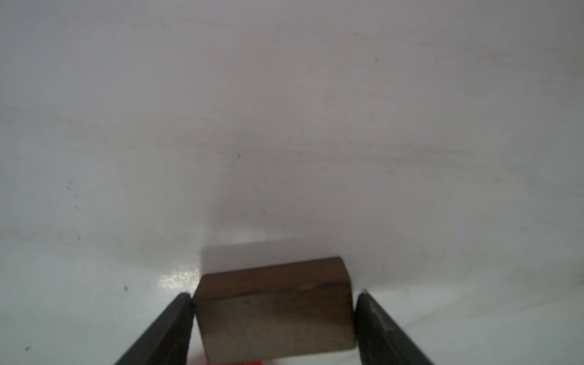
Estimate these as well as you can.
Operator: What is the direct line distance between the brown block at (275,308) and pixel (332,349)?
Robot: 0.027 m
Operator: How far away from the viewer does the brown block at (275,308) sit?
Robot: 0.091 m
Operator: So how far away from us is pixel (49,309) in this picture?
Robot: 0.104 m
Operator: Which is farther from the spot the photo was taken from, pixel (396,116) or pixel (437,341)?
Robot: Pixel (437,341)
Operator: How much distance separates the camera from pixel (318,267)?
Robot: 0.099 m
